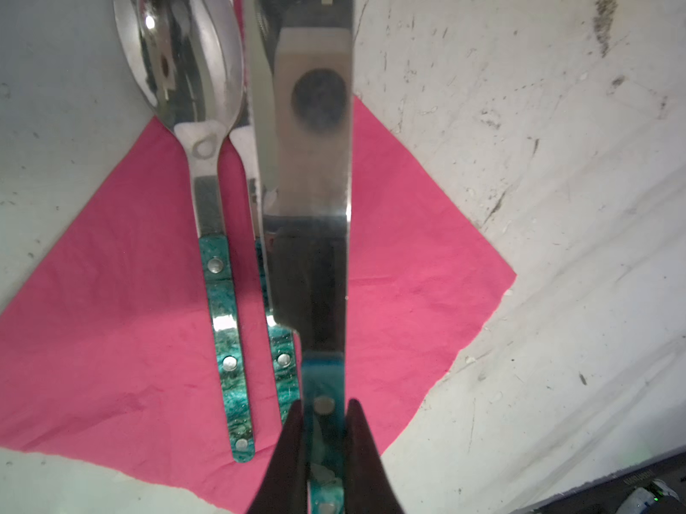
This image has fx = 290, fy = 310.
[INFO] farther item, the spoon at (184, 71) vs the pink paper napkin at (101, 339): the pink paper napkin
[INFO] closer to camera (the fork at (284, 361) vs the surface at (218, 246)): the surface at (218, 246)
